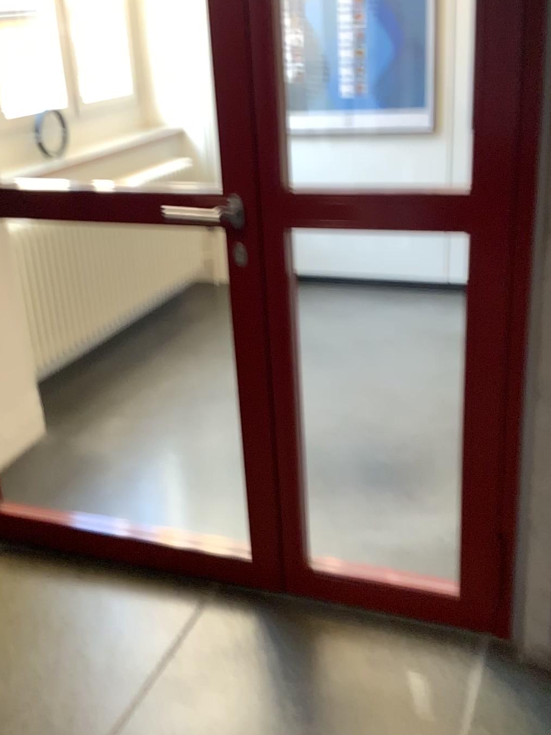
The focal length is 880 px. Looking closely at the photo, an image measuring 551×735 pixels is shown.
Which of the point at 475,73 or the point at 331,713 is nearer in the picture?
the point at 475,73

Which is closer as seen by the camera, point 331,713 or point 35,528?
point 331,713

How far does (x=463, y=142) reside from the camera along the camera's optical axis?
1.77 metres

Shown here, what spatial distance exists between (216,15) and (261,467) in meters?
1.07

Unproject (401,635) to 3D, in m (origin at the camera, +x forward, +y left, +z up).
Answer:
(2.20, -0.32, -0.67)

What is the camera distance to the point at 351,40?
4.35m

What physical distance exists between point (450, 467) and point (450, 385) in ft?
2.37

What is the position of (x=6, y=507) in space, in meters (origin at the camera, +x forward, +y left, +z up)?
(2.68, 0.83, -0.43)

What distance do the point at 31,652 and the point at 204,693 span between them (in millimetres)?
484

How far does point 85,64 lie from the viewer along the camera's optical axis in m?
4.37

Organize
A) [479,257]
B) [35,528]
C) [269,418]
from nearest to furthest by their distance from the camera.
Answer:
[479,257]
[269,418]
[35,528]

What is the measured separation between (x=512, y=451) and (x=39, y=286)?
7.31 feet

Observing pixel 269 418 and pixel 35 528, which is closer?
pixel 269 418

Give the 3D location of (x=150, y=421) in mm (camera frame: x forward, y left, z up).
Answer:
(3401, 485, -212)

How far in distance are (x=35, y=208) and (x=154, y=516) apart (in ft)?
3.66

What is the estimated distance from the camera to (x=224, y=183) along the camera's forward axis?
1984 millimetres

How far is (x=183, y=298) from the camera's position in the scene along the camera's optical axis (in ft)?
15.6

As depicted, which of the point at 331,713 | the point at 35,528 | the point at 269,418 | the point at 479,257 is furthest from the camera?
the point at 35,528

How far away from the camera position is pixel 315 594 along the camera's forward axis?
7.61ft

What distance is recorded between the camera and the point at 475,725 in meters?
1.90

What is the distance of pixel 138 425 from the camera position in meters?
3.37

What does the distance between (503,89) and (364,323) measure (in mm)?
2613

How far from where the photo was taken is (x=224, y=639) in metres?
2.22
